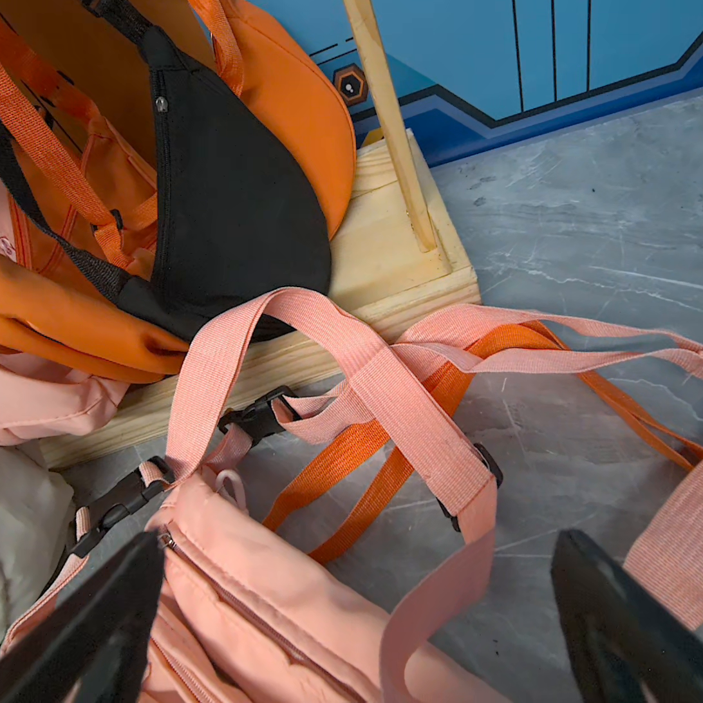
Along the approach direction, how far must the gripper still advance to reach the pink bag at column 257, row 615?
Approximately 6.7 centimeters.
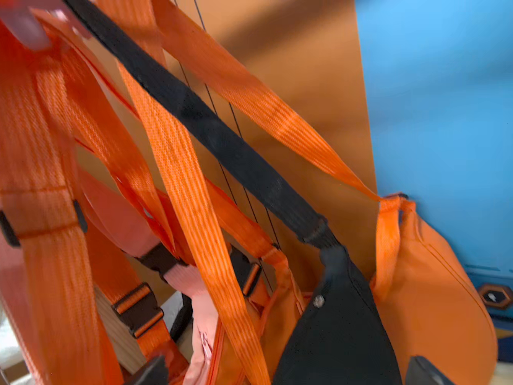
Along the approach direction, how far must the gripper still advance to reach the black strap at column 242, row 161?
Approximately 9.6 centimeters.
